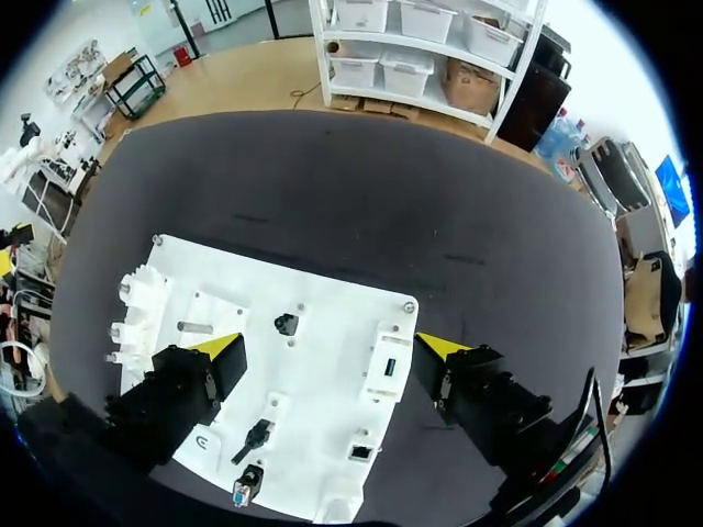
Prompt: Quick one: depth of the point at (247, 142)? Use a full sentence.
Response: In camera coordinates, the point at (247, 142) has a depth of 0.265 metres.

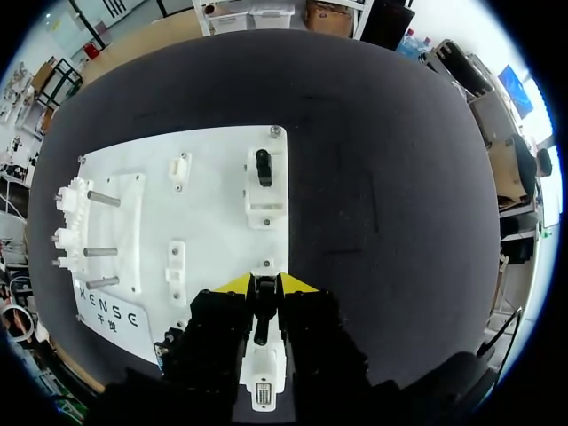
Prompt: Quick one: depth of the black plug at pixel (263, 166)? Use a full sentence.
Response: In camera coordinates, the black plug at pixel (263, 166) has a depth of 0.106 metres.

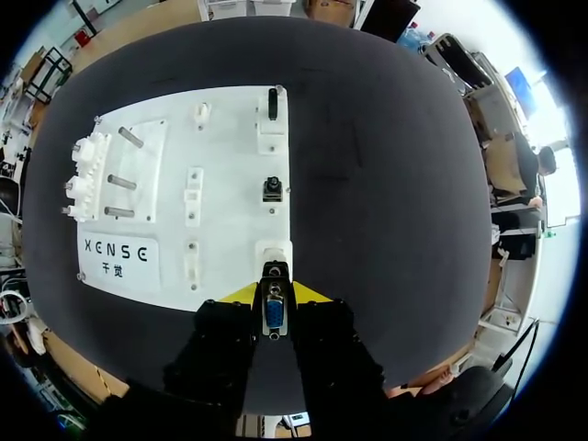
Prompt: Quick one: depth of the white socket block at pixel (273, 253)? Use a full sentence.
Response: In camera coordinates, the white socket block at pixel (273, 253) has a depth of 0.148 metres.

